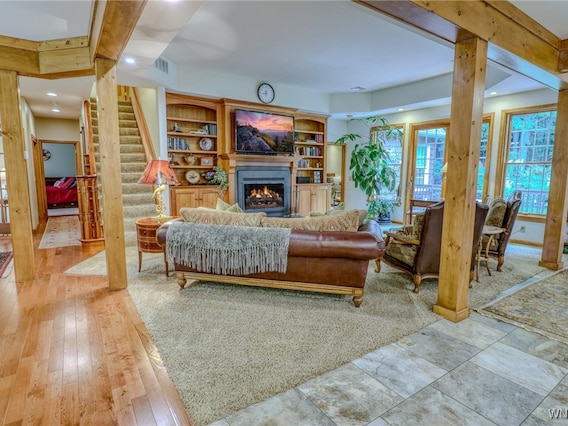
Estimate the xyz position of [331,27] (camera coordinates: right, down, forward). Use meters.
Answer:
(0.57, -2.23, 3.99)

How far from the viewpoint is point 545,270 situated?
4.26 metres

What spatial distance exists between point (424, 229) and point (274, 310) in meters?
1.65

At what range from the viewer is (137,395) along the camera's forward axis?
1877 mm

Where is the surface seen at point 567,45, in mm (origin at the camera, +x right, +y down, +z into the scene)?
(2991, -1767, 3467)

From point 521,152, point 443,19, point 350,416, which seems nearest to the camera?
point 350,416

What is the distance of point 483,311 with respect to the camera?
2986 mm

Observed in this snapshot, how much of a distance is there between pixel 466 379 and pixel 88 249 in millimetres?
5208

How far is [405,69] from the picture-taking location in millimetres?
5596

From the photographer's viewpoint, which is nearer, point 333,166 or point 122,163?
point 122,163

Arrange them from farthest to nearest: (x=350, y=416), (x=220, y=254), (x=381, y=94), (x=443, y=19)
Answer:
(x=381, y=94) → (x=220, y=254) → (x=443, y=19) → (x=350, y=416)

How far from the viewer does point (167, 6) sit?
2542mm

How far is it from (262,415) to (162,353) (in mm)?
936

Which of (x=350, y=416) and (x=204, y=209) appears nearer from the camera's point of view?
(x=350, y=416)

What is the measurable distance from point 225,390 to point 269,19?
377 centimetres

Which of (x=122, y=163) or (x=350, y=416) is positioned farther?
(x=122, y=163)

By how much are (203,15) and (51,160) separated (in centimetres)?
1072

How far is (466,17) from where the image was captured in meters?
2.42

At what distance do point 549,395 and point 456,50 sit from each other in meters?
2.52

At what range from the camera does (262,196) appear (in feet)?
23.3

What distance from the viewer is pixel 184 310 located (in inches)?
117

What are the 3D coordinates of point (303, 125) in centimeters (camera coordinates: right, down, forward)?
(48, -214, 814)

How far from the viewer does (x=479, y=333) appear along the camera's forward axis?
102 inches
